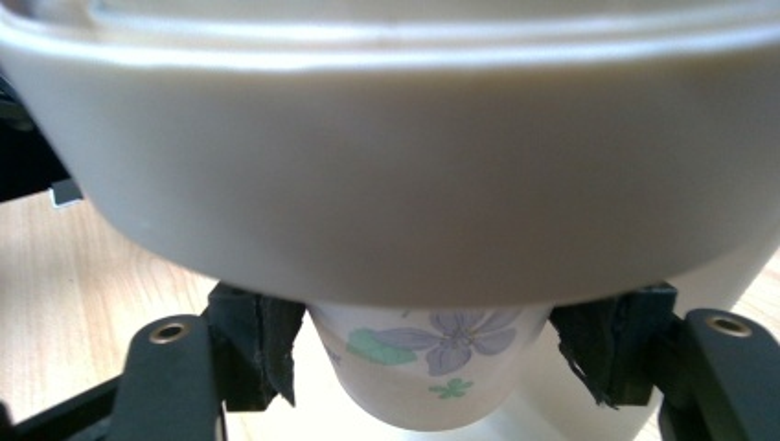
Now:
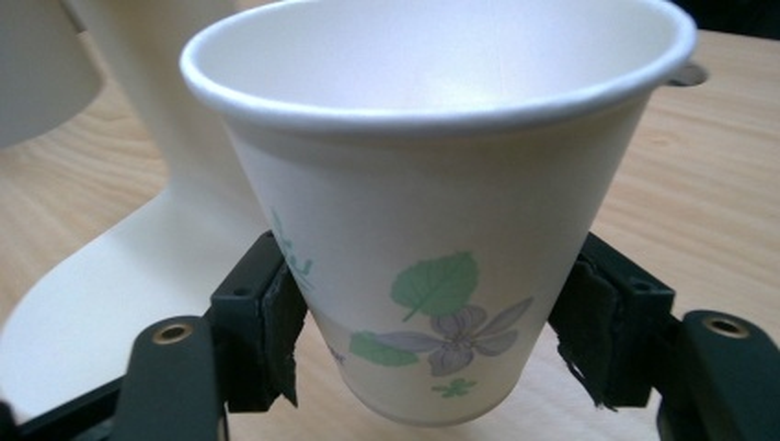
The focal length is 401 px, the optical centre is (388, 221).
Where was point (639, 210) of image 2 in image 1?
out of view
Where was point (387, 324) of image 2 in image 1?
moved
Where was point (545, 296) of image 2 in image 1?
on the gripper
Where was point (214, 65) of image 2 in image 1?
out of view
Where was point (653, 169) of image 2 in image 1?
out of view
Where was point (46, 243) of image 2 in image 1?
hidden
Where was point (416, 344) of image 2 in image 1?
moved
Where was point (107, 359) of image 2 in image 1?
out of view
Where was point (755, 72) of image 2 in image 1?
out of view
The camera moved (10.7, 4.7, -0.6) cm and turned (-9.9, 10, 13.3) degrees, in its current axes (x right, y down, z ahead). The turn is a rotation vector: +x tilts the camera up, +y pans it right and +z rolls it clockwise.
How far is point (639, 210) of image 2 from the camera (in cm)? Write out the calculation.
Same point in image 1: out of view, so can't triangulate
Estimated depth ≈ 20.6 cm
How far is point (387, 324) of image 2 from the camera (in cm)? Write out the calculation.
Same point in image 1: it moved, so can't triangulate
Estimated depth ≈ 6.2 cm
